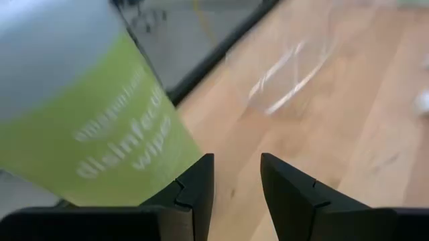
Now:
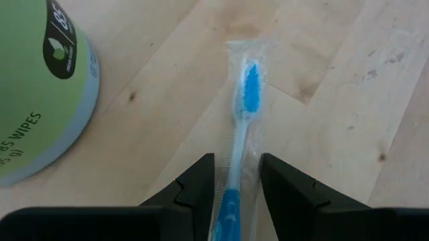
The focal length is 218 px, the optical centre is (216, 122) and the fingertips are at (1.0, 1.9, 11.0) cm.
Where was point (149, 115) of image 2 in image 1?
[243, 204]
